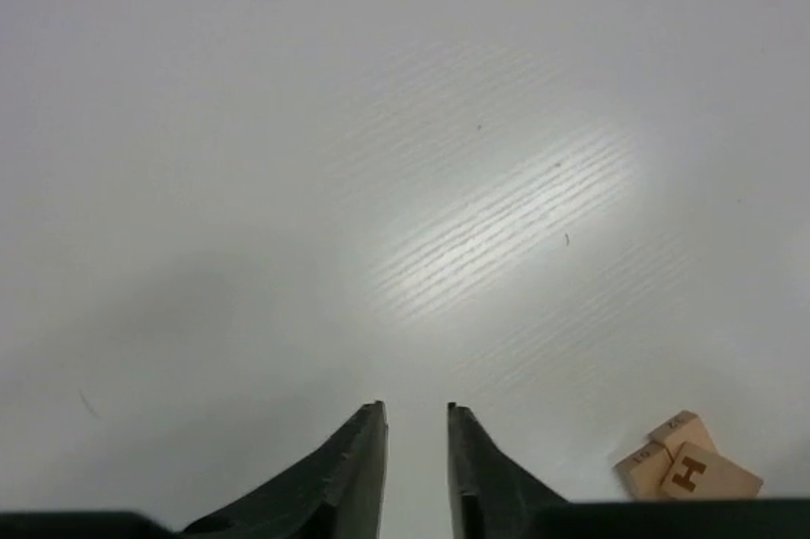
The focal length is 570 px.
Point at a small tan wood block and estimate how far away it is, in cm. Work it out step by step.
Location: (642, 469)
Opposite edges: (628, 490), (671, 461)
Size in the image = √((671 - 628)² + (490 - 461)²) = 52 px
Actual size ≈ 2.8 cm
Depth = focal length · actual size / size in the image = 570 · 2.8 / 52 = 30.7 cm
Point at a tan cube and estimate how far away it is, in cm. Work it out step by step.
Location: (684, 429)
Opposite edges: (669, 452), (704, 428)
Size in the image = √((704 - 669)² + (452 - 428)²) = 42 px
Actual size ≈ 2.4 cm
Depth = focal length · actual size / size in the image = 570 · 2.4 / 42 = 32.6 cm
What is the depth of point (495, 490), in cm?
8.7
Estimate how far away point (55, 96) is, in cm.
24.9
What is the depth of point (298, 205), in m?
0.27
